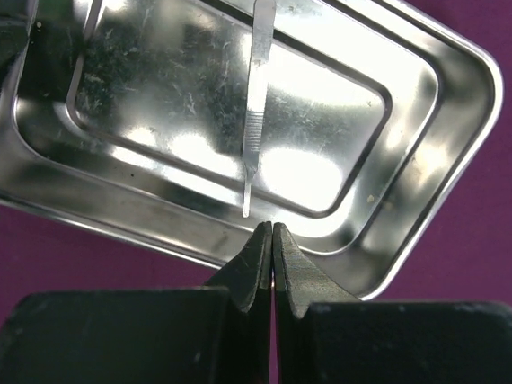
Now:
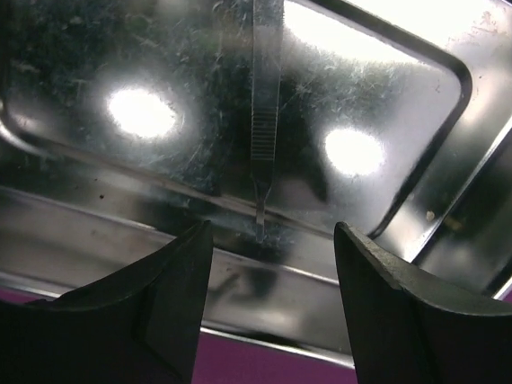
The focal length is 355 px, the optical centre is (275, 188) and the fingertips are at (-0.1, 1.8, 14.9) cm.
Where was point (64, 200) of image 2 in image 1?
[104, 176]
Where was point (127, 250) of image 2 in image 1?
[148, 217]
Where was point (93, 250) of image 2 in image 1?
[123, 214]
